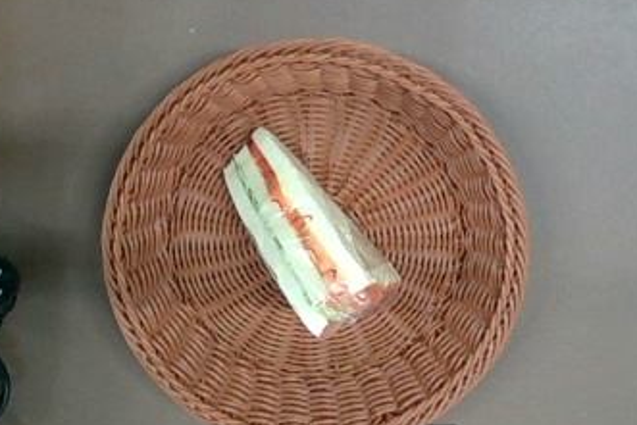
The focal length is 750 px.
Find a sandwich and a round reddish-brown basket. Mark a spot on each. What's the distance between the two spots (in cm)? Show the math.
Sandwich: at (310, 235), depth ≈ 46.5 cm
Round reddish-brown basket: at (447, 341), depth ≈ 54.3 cm
Difference across the image ≈ 13.2 cm
Depth difference = 54.3 - 46.5 = 7.8 cm
Total distance = sqrt(difference across the image^2 + depth difference^2) = sqrt(13.2^2 + 7.8^2) = 15.3 cm
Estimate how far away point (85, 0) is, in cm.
55.2
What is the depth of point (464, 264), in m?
0.551
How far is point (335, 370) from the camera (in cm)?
56.1
